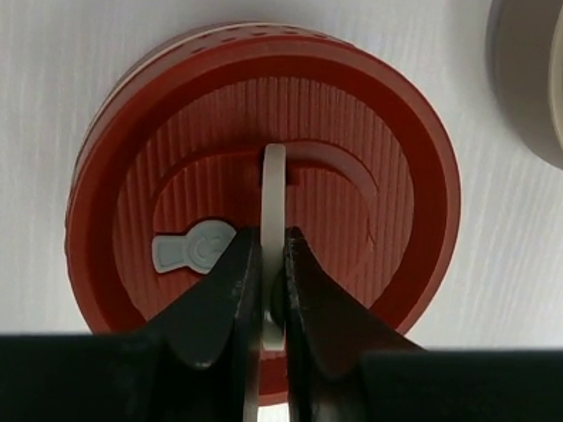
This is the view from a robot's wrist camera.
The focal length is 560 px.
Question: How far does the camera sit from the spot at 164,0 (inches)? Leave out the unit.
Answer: 7.3

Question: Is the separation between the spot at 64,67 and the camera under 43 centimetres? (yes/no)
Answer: Yes.

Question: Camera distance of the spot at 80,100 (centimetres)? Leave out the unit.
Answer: 19.0

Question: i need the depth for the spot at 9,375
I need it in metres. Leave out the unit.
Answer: 0.034

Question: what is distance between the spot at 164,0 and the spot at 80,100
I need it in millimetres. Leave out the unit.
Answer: 45

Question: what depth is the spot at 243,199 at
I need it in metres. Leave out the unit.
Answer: 0.152

